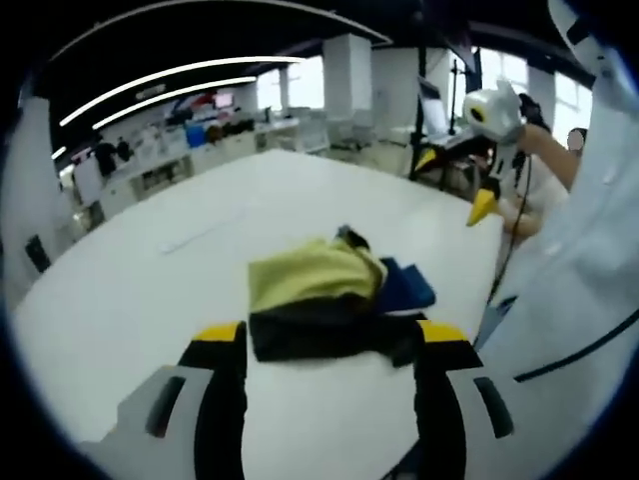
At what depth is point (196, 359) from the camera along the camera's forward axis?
65 mm

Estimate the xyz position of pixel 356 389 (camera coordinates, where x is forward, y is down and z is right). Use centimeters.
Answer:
(19.3, 17.6, 3.3)

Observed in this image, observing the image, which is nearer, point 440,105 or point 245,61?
point 440,105

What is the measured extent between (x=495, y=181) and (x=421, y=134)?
0.678 m

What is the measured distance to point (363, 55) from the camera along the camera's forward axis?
309.7 centimetres

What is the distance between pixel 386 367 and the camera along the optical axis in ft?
0.698

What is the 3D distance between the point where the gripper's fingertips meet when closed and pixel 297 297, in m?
0.136

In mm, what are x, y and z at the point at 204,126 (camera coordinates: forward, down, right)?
(1858, -1206, -1384)

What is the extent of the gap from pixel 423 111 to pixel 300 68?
5331mm

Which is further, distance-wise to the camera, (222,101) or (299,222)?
(222,101)

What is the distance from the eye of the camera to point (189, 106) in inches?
150.51

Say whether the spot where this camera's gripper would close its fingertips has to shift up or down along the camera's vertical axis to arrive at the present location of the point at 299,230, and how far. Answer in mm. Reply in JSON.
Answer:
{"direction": "up", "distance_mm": 59}

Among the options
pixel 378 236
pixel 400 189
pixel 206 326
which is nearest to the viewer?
pixel 206 326

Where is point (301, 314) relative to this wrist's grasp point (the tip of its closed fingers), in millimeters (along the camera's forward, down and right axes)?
(116, 45, -30)

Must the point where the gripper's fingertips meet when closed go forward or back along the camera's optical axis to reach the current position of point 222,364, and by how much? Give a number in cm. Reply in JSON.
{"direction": "back", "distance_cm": 5.8}

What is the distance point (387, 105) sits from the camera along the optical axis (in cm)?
397.9

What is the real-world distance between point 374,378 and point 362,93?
4495 mm

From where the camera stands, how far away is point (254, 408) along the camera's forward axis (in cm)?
16.9

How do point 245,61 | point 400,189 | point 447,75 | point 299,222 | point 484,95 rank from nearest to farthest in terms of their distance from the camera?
point 484,95
point 299,222
point 400,189
point 447,75
point 245,61

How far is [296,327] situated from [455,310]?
0.237m

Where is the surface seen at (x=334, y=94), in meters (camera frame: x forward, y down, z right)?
(3.615, -2.813, 0.145)

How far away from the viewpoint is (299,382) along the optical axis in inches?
7.96

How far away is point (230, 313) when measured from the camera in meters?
0.283

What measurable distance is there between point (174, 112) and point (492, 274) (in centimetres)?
622.3

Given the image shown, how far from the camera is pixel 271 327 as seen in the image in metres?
0.242

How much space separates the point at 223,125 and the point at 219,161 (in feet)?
1.485

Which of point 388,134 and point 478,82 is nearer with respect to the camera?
point 478,82
